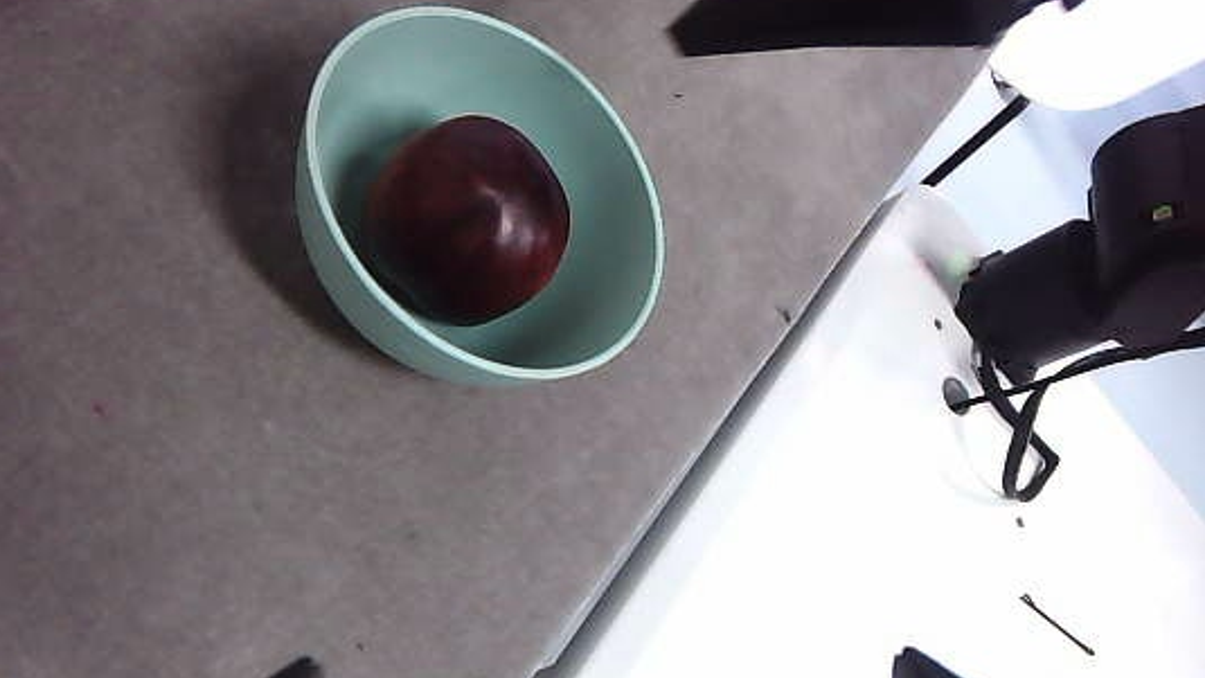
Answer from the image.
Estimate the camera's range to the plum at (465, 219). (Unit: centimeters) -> 29.7 cm
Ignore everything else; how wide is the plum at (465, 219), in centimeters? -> 5.8 cm
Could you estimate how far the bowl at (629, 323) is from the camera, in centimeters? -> 32.0 cm
